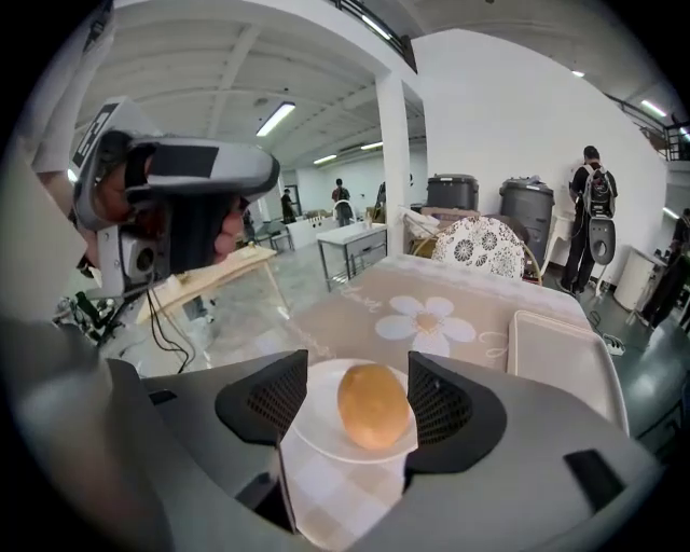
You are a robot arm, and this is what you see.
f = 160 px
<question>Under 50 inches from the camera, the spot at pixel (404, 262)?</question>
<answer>Yep</answer>
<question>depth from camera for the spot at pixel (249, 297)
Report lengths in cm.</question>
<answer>About 218.0 centimetres</answer>
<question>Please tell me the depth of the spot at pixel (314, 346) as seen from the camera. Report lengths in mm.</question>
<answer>About 254 millimetres</answer>
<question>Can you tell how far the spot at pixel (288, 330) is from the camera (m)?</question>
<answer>About 0.289 metres</answer>
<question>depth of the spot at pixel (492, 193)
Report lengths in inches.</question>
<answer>About 62.1 inches</answer>
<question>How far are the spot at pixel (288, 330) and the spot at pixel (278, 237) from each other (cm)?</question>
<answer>About 397.6 centimetres</answer>
